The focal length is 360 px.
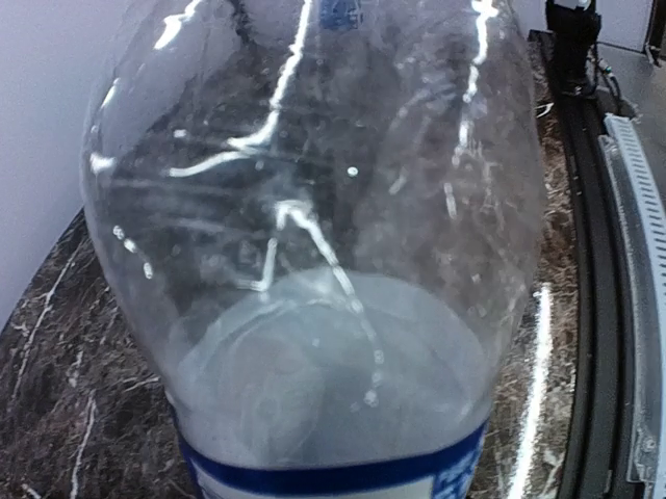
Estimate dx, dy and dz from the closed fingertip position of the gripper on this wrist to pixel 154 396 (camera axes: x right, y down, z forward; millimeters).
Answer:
(-162, 83, 199)

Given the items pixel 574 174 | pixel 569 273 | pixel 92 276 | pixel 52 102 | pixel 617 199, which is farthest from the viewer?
pixel 52 102

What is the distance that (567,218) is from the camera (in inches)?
11.99

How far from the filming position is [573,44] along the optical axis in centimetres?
40.2

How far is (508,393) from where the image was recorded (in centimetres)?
22.9

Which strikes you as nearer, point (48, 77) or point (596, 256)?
point (596, 256)

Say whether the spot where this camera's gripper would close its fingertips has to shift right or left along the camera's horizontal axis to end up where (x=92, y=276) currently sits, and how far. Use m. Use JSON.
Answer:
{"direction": "left", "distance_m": 0.317}

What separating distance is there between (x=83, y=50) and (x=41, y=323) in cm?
47.0

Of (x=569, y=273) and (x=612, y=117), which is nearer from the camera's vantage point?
(x=569, y=273)

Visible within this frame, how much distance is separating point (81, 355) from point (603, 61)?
909 millimetres

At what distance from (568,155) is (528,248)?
167 mm

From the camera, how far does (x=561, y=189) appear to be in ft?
1.074

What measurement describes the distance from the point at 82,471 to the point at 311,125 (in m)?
0.382

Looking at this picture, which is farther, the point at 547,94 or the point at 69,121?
the point at 69,121

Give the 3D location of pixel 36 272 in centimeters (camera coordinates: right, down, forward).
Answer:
(-48.1, 3.7, 46.2)

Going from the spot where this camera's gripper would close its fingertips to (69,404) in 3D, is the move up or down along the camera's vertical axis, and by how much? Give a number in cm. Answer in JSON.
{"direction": "down", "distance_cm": 11.7}

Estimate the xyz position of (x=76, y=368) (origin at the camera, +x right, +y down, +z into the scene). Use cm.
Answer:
(-28.6, 13.6, 32.8)

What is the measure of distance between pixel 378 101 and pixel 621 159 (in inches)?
13.71

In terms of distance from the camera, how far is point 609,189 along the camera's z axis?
30.9 centimetres

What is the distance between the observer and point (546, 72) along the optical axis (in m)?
0.473

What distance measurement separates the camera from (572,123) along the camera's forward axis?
38.5 centimetres

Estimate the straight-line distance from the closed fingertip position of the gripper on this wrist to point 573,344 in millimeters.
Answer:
246

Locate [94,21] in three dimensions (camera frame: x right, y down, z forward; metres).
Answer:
(-0.423, -0.422, 0.465)

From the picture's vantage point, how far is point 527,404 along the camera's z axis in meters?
0.220

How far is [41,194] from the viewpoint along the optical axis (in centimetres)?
46.1

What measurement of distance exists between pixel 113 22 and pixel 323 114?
604 mm

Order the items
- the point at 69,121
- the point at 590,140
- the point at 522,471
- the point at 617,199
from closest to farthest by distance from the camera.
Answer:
the point at 522,471 → the point at 617,199 → the point at 590,140 → the point at 69,121
